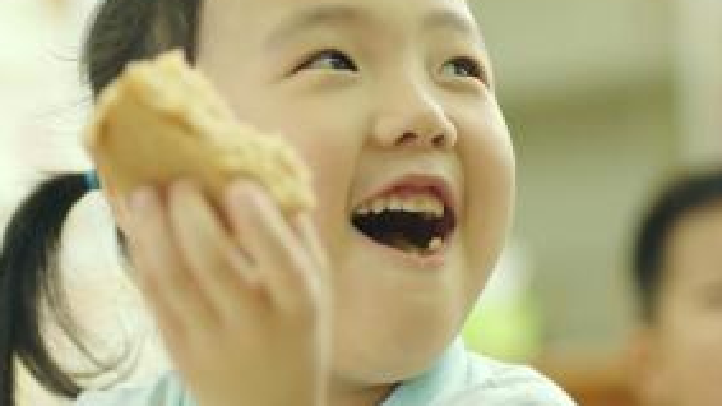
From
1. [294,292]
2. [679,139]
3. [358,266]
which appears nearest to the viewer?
[294,292]

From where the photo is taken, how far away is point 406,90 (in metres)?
1.11

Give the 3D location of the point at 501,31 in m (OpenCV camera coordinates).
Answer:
(0.41, -0.50, 6.78)

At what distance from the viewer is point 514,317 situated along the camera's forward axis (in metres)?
3.92

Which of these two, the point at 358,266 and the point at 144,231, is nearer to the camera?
the point at 144,231

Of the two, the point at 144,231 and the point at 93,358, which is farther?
the point at 93,358

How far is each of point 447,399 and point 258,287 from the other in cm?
37

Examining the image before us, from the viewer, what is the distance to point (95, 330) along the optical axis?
1338 mm

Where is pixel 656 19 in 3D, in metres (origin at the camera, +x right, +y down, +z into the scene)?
(0.83, -0.52, 6.51)

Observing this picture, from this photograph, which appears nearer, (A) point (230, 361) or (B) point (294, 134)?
(A) point (230, 361)

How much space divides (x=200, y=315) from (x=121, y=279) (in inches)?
21.9

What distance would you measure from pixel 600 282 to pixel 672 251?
3.78m

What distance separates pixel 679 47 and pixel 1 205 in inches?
138

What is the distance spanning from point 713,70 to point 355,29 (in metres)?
3.99

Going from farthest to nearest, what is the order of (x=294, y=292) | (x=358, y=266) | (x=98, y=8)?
(x=98, y=8)
(x=358, y=266)
(x=294, y=292)

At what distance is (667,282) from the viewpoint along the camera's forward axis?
288 cm

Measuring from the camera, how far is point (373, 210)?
111 centimetres

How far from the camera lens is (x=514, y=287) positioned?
3906mm

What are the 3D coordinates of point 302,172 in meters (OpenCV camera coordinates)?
(-0.02, -0.01, 0.84)

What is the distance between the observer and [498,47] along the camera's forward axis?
22.4 ft

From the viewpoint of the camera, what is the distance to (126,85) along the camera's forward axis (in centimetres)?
82

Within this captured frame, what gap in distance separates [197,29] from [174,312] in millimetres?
419

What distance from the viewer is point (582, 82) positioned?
6625mm
